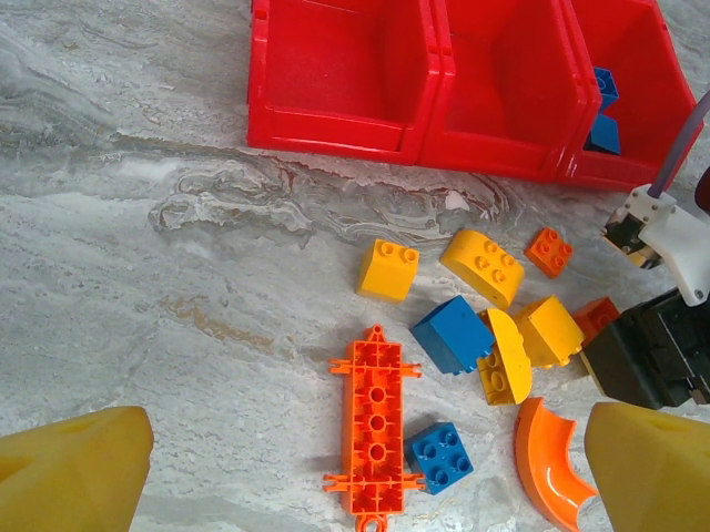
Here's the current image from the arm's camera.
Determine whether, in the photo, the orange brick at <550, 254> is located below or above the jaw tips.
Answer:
The orange brick at <550, 254> appears above the jaw tips in the photo.
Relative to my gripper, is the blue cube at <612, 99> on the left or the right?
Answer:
Right, I think.
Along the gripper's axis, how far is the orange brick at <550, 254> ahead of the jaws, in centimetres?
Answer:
Approx. 25.6 centimetres.
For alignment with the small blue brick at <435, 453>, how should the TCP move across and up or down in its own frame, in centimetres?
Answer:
Shift 4.2 centimetres right and 14.2 centimetres down.
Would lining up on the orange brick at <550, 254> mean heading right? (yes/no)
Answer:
Yes
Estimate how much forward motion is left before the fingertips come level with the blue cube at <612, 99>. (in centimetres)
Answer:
I'd say 34.8 centimetres.
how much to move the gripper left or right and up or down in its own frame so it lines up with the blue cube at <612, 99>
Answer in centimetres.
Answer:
Move 22.2 centimetres right and 4.1 centimetres up.
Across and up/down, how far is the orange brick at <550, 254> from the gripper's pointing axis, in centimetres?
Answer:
Go 15.1 centimetres right and 7.1 centimetres down.
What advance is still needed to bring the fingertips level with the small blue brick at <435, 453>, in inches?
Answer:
4.6 inches or so.
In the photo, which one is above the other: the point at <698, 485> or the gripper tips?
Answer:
The gripper tips appear above the point at <698, 485> in the photo.
